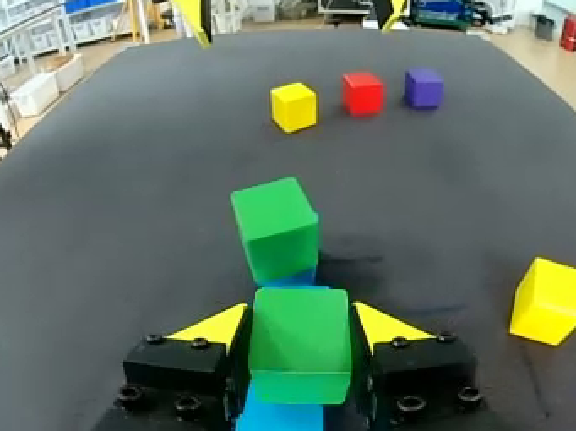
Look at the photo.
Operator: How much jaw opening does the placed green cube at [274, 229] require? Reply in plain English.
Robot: 30 millimeters or so.
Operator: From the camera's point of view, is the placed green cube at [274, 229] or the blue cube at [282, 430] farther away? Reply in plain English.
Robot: It's the placed green cube.
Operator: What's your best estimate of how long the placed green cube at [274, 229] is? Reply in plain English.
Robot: About 42 millimeters.
